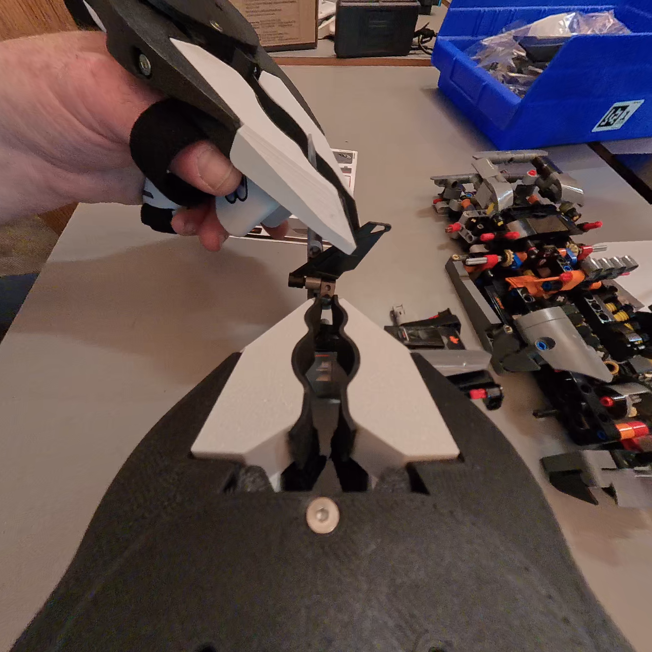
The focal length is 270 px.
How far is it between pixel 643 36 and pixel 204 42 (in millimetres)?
388

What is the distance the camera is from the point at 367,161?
31.4 cm

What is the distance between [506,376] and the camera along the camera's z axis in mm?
188

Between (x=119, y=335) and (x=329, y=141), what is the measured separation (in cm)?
30.8

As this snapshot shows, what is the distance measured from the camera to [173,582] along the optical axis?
0.041m

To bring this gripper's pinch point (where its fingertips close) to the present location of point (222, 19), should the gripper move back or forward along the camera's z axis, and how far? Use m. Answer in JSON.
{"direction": "back", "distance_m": 0.025}

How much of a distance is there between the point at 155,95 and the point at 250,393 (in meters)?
0.129

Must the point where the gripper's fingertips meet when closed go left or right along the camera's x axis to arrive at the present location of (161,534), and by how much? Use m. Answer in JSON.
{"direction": "left", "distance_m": 0.029}

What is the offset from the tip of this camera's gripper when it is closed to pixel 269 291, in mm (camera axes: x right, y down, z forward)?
(-45, -13, 65)

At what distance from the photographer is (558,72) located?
0.260m

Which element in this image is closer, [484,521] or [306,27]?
[484,521]

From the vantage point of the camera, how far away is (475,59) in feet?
1.186

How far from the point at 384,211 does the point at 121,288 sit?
24.1 cm

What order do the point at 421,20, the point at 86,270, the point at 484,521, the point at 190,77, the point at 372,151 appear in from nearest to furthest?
the point at 484,521, the point at 190,77, the point at 86,270, the point at 372,151, the point at 421,20

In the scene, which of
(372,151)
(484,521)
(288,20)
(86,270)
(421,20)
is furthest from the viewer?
(421,20)

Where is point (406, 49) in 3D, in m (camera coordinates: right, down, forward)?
(0.134, -0.459, 0.454)

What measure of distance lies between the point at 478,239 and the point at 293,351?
0.697ft

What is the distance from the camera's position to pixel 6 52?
0.116m

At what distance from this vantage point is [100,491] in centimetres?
14.6

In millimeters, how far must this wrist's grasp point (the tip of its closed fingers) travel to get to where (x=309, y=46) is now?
548

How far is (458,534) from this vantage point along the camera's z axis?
0.047 meters

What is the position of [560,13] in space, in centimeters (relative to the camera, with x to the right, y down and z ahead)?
(32.6, -43.5, 38.0)

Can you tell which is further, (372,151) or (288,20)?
(288,20)

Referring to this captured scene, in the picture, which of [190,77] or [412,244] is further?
[412,244]

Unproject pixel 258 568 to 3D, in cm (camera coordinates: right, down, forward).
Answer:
(-1.1, 3.8, 4.3)

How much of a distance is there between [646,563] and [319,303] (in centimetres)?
21.1

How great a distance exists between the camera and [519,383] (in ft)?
0.609
